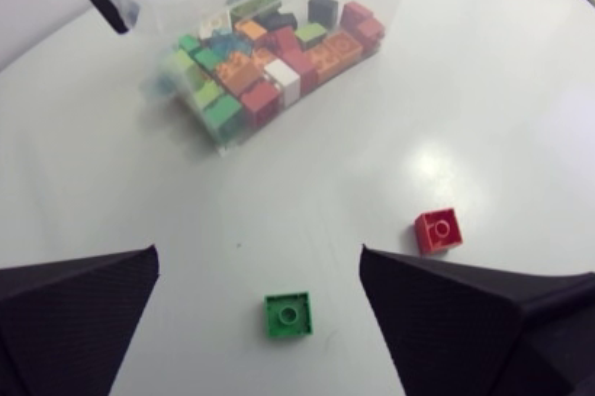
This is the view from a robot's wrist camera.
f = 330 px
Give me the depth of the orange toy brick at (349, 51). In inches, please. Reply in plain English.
About 11.9 inches.

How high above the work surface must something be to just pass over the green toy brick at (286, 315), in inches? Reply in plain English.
It reaches 0.9 inches.

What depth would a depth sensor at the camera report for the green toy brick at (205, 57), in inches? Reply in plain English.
7.6 inches from the camera.

